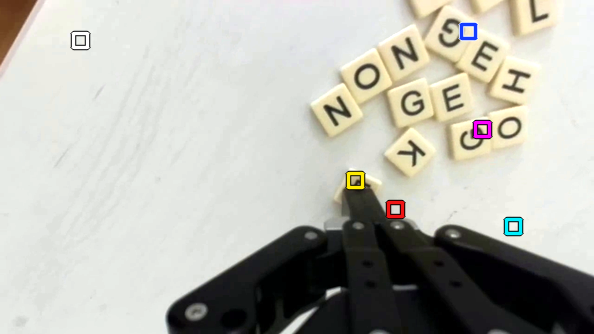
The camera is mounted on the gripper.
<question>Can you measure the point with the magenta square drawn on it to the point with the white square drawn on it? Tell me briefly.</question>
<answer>Around 19.2 cm.</answer>
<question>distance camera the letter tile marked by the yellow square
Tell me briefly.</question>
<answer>Looks like 17.3 cm.</answer>
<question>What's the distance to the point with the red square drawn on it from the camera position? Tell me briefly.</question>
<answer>I'd say 18.0 cm.</answer>
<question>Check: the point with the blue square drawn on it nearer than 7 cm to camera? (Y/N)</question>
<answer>N.</answer>
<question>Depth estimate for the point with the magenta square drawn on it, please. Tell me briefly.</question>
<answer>I'd estimate 16.8 cm.</answer>
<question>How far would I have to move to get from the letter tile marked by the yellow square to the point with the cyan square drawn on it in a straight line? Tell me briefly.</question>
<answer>The distance is about 9.4 cm.</answer>
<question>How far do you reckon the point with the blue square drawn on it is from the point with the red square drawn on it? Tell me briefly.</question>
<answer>Straight line: 9.1 cm.</answer>
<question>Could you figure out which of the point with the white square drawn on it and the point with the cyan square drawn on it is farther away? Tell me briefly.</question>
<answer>The point with the cyan square drawn on it is more distant.</answer>
